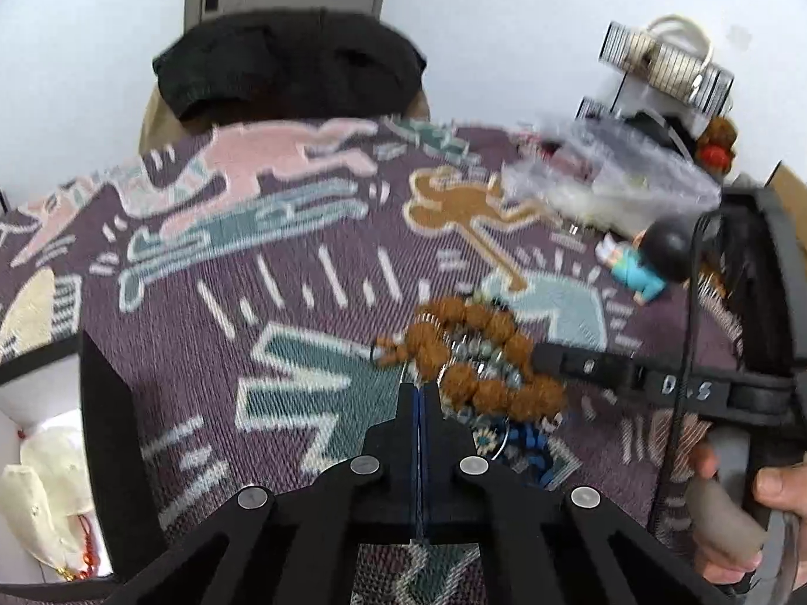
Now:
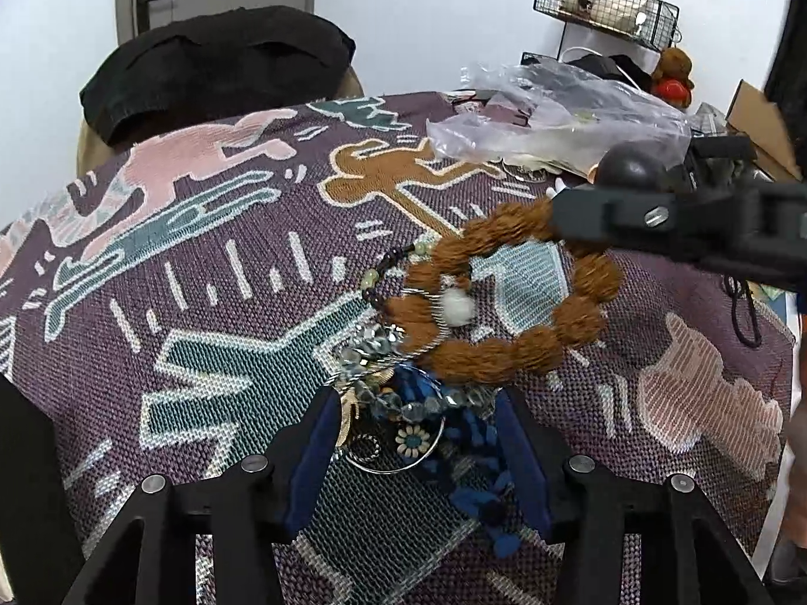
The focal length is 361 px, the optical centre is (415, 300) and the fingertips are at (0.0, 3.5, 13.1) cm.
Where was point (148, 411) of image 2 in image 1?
[245, 395]
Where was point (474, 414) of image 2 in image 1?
[535, 429]
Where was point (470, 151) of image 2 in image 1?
[536, 199]
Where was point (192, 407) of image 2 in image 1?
[292, 398]
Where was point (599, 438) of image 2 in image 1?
[617, 462]
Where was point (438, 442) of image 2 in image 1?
[507, 446]
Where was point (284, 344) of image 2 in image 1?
[379, 353]
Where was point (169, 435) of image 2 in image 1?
[268, 420]
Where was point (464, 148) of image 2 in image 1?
[531, 196]
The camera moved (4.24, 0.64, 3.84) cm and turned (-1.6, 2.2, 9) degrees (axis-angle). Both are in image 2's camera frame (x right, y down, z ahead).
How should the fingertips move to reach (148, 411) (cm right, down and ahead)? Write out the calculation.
In image 1: (245, 395)
Lens distortion: too large to triangulate
Depth by eye ≈ 13.7 cm
Right of the camera ≈ -13.4 cm
Down from the camera ≈ 5.5 cm
Offset = (right, down, depth) - fingertips = (-13.4, 5.5, 13.7) - (0.0, 3.5, 13.1) = (-13.4, 2.0, 0.6) cm
Between the fingers? no
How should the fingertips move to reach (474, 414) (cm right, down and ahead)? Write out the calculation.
In image 1: (535, 429)
Lens distortion: too large to triangulate
Depth by eye ≈ 14.4 cm
Right of the camera ≈ 2.4 cm
Down from the camera ≈ 4.8 cm
Offset = (right, down, depth) - fingertips = (2.4, 4.8, 14.4) - (0.0, 3.5, 13.1) = (2.4, 1.3, 1.3) cm
Between the fingers? maybe
